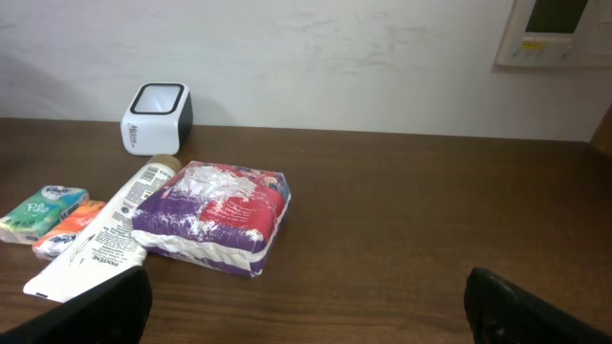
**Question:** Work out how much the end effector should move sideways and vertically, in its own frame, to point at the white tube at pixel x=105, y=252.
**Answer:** left by 178 mm; down by 110 mm

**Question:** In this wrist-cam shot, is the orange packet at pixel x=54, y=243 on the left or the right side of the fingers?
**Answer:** left

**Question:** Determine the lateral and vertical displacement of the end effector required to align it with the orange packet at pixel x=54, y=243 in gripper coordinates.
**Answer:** left by 244 mm; down by 118 mm

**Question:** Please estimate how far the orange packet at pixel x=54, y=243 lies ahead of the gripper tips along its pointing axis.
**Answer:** approximately 170 mm

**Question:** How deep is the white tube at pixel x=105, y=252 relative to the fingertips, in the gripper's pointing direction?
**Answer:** approximately 148 mm

